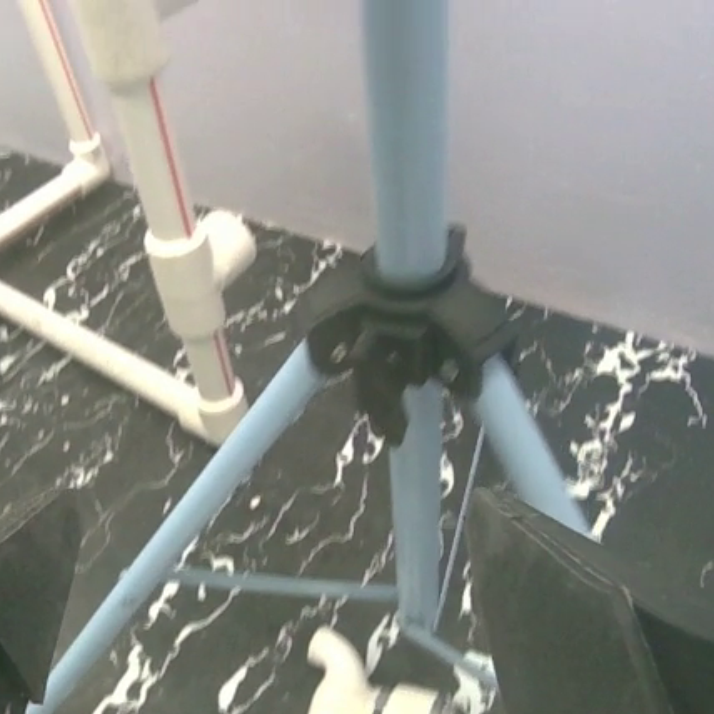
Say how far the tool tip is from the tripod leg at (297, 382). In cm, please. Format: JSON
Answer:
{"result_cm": 7.5}
